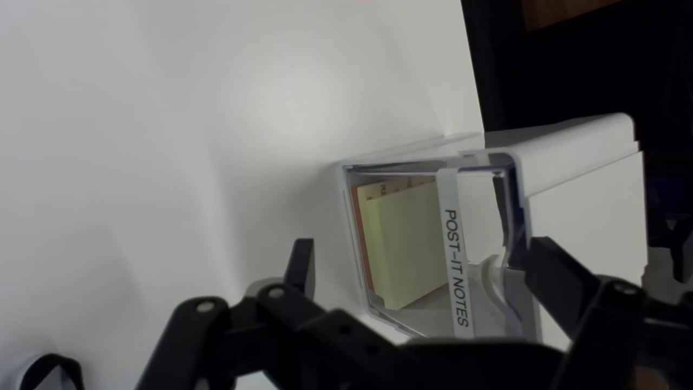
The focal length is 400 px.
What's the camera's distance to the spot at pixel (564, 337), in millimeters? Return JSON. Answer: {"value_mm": 180}
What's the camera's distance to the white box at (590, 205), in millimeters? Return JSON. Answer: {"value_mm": 193}
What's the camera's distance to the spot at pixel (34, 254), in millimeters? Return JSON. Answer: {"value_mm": 177}
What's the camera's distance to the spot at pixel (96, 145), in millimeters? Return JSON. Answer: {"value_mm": 189}
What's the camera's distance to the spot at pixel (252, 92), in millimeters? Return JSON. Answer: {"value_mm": 233}
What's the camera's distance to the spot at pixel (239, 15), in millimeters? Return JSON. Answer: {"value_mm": 227}
